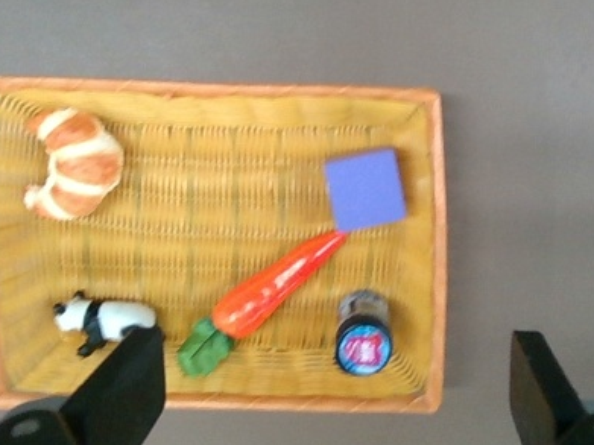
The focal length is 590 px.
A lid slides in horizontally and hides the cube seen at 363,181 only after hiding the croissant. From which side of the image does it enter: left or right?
Left.

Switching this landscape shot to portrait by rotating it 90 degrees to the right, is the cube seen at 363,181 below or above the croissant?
Below.

